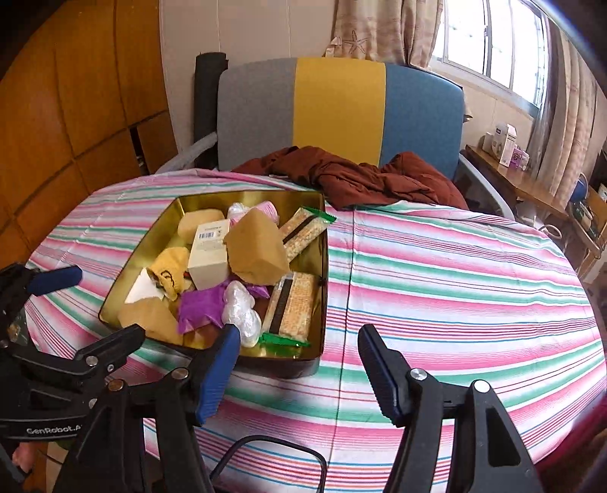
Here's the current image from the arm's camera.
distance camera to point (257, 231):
0.24 m
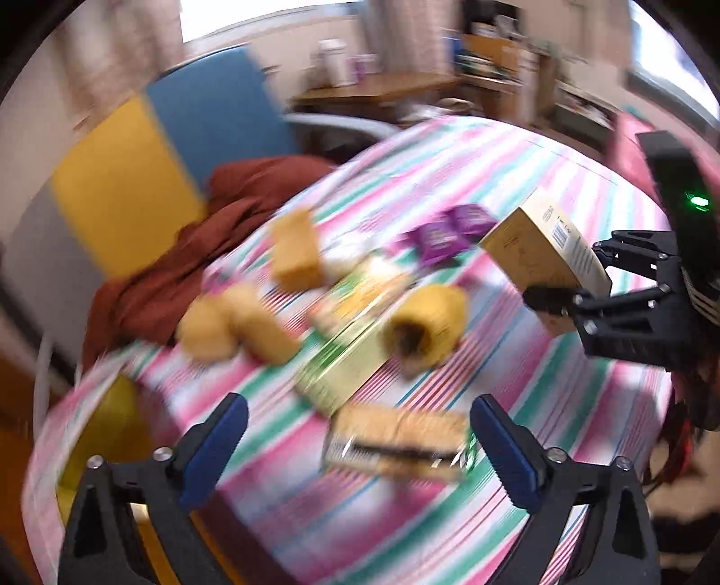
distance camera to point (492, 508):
0.14 m
